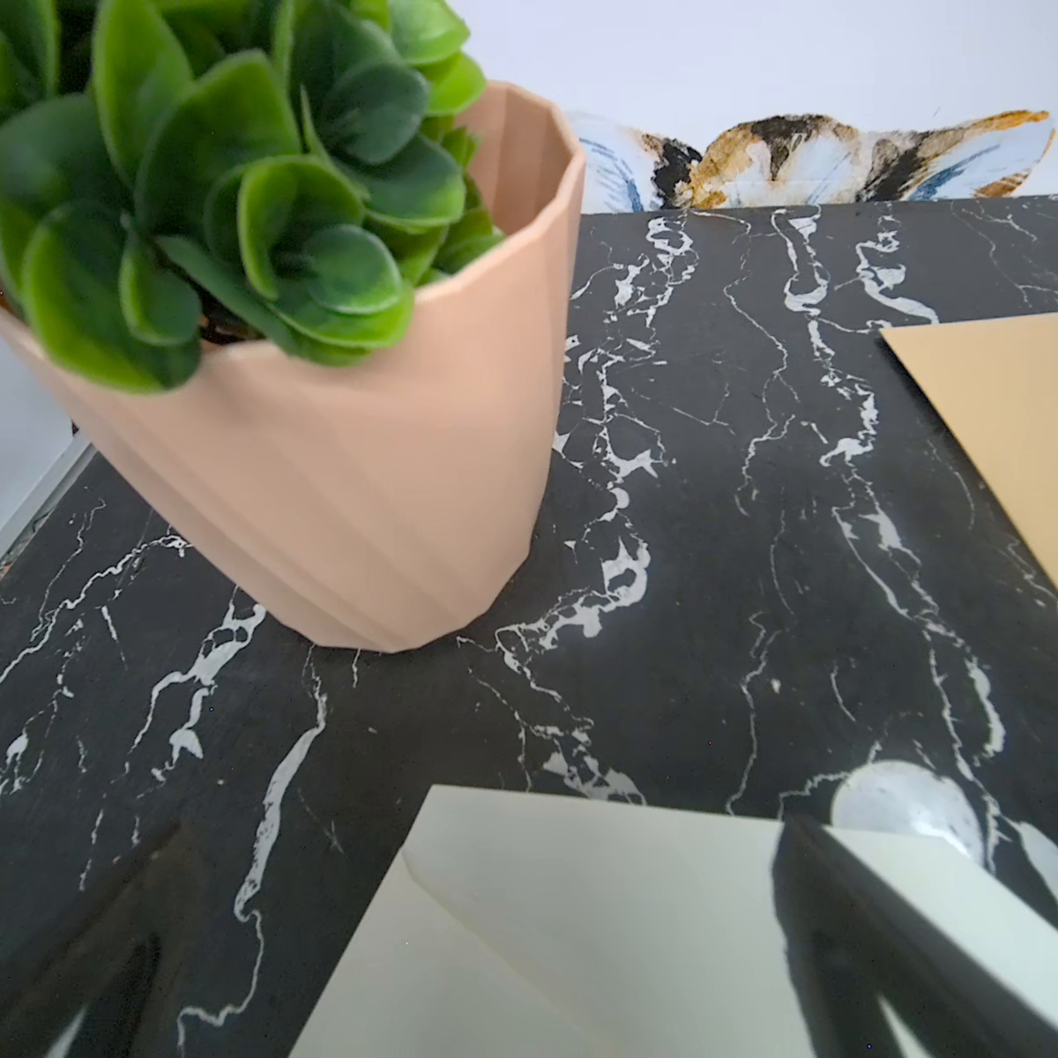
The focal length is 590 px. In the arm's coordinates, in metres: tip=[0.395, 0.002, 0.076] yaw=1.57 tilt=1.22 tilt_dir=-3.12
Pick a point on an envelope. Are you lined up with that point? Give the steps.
Envelope: at (569, 927)
Where the gripper would land if lowered vertically: (513, 933)
Error right in the picture ≈ 0.013 m
Error up in the picture ≈ 0.001 m
Picture right, in the arm's axes = (cos(yaw), sin(yaw)) = (cos(1.57), sin(1.57)) = (0.001, 1.000)
Picture up, in the arm's axes = (-sin(yaw), cos(yaw)) = (-1.000, 0.001)
Move = error right × picture right + error up × picture up = 0.013 × (0.001, 1.000) + 0.001 × (-1.000, 0.001) = (-0.001, 0.013) m
Target = tip + move = (0.395, 0.002) + (-0.001, 0.013) = (0.394, 0.015) m
Distance to move = √((-0.001)² + 0.013²) = 0.013 m
Lined up (within 0.02 m)? 0.013 < 0.02, so yes
